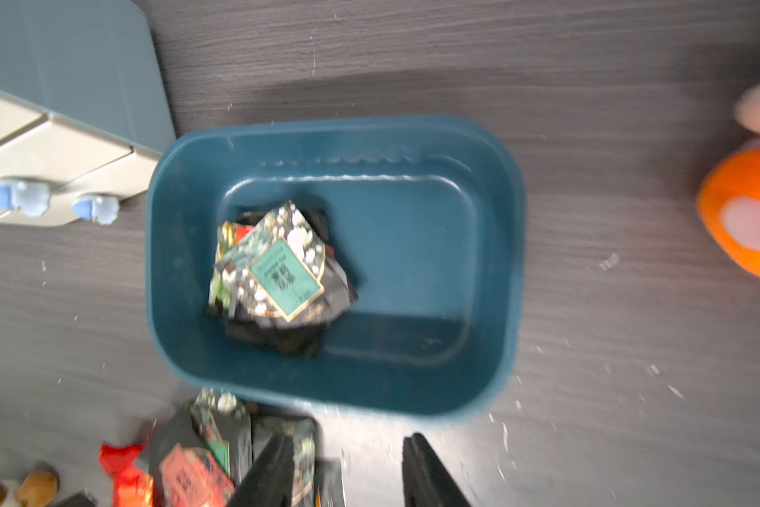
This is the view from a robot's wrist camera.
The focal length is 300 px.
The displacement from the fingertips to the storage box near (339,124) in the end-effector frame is 0 in left, 3 in up and 5 in forward.
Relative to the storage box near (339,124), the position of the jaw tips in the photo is lower.
